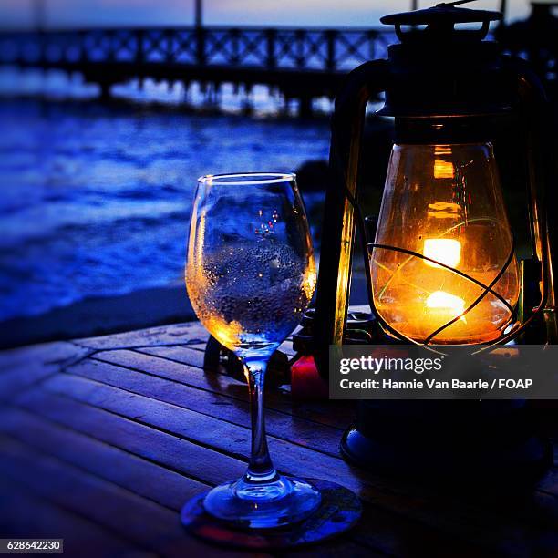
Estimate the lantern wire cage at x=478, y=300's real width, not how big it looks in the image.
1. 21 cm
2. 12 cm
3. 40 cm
2
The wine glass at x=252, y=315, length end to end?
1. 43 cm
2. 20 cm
2
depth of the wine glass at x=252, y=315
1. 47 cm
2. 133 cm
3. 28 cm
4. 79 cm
4
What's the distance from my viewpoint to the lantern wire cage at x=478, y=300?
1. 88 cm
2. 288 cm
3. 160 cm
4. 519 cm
1
